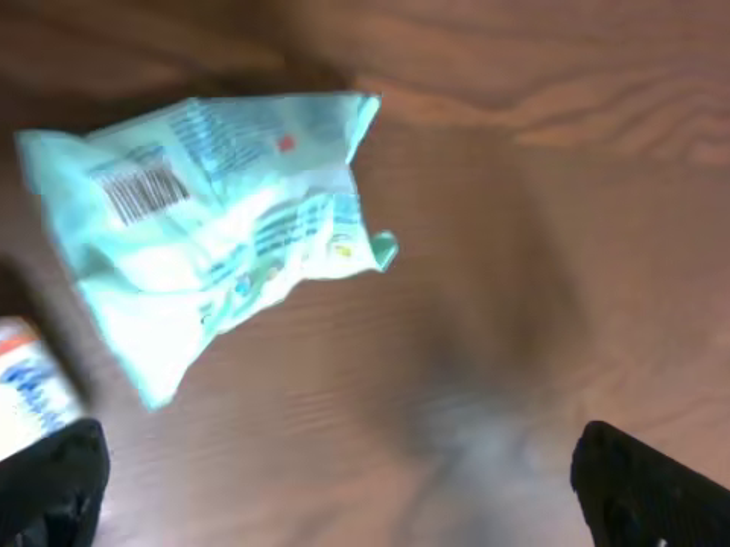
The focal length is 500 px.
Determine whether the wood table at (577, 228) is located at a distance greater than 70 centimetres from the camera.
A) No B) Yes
A)
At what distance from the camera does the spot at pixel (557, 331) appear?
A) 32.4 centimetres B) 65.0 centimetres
A)
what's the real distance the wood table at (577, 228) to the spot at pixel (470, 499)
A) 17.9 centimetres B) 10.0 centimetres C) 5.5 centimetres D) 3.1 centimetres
A)
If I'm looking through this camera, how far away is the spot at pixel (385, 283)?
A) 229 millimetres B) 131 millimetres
A)
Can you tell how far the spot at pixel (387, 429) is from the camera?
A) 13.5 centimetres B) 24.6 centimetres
B)
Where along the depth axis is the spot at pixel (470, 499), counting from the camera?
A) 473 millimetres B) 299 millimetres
B)
